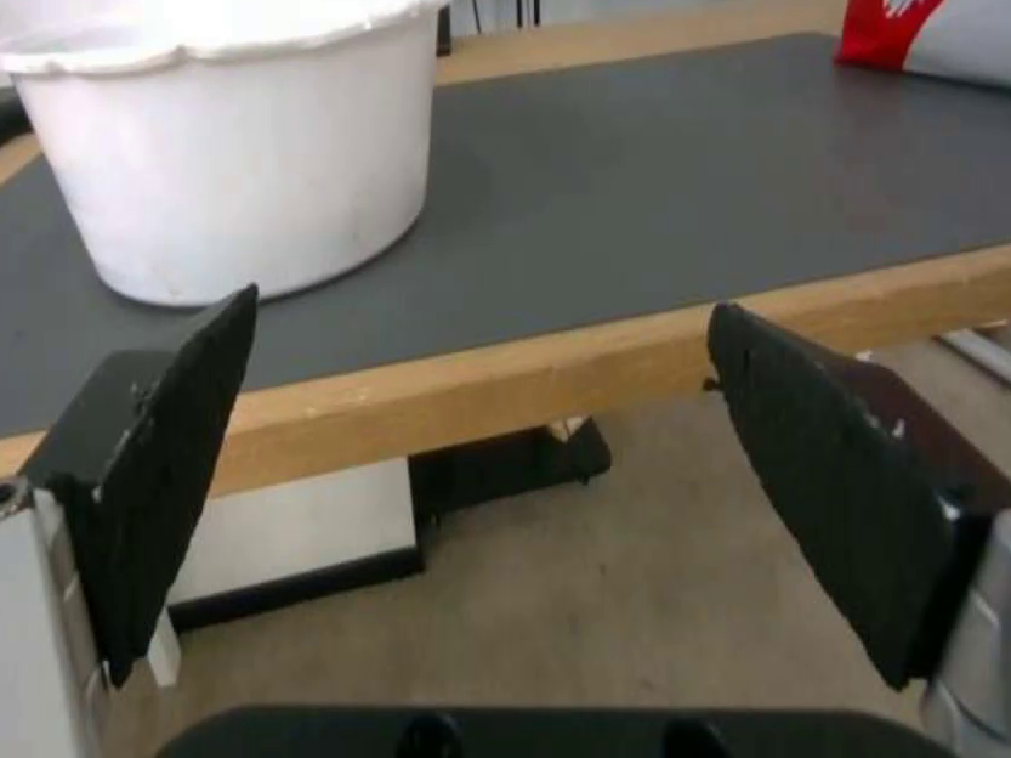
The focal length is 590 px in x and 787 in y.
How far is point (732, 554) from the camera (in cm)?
119.3
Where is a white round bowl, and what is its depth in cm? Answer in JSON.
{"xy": [229, 137], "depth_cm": 24.8}
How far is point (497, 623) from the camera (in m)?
1.125
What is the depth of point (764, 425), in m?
0.104
